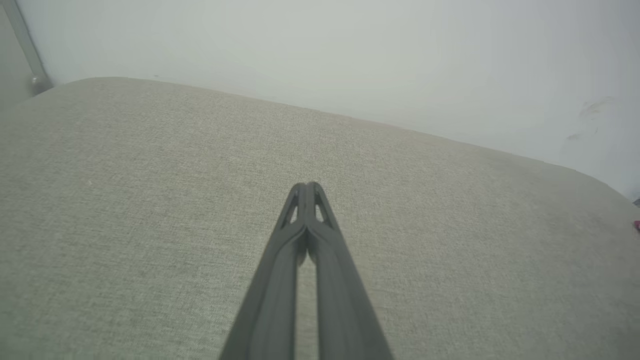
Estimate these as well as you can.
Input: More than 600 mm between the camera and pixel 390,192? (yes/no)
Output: No.
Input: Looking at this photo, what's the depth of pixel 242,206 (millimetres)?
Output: 223 mm.
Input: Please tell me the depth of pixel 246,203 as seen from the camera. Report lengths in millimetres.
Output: 227 mm.
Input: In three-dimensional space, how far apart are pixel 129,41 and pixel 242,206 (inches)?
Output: 22.3 in.
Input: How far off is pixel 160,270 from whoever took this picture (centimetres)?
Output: 16.8 cm.
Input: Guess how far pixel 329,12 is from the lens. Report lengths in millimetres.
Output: 497 mm.
